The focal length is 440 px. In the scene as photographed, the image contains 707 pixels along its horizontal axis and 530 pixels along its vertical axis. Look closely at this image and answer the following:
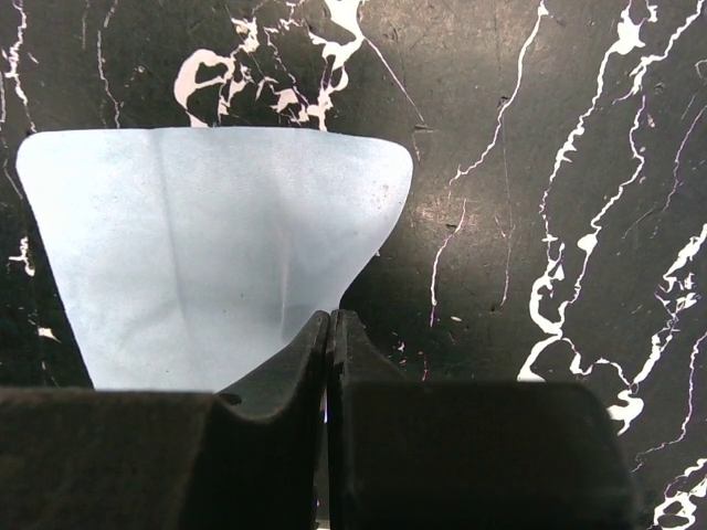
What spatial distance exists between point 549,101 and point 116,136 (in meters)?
0.145

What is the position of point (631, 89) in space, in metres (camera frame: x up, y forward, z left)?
(0.059, 0.141, -0.091)

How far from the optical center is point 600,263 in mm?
168

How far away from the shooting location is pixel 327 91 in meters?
0.140

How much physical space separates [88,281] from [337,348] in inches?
4.65

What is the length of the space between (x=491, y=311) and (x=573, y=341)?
1.59 inches

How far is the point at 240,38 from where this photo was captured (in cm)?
13.3

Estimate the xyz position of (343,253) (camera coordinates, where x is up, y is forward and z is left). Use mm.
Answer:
(6, 164, 4)

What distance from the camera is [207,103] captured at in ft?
0.464

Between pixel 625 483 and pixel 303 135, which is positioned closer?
pixel 625 483

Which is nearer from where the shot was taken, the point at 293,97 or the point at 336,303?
the point at 293,97

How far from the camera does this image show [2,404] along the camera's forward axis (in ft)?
0.108

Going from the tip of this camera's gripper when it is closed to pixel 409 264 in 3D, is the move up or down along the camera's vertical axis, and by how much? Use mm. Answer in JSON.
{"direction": "up", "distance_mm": 19}

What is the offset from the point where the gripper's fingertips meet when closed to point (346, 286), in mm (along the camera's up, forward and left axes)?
(10, 21, -5)

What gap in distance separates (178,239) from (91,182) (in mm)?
35

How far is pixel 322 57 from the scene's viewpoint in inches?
5.35

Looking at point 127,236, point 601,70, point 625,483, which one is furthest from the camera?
point 127,236

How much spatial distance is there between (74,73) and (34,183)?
0.139 feet

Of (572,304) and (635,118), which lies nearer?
(635,118)

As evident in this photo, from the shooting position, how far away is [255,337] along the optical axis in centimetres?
18.0

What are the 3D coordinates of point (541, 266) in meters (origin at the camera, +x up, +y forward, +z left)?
(0.001, 0.168, -0.073)

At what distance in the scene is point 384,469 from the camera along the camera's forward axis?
0.030m

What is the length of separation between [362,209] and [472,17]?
0.069 meters

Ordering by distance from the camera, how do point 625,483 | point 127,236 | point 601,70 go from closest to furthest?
point 625,483, point 601,70, point 127,236

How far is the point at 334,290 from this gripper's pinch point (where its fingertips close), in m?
0.024

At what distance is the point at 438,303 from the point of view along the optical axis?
0.174 metres

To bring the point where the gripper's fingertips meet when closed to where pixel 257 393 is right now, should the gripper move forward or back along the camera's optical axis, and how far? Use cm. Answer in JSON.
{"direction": "back", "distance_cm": 7.4}
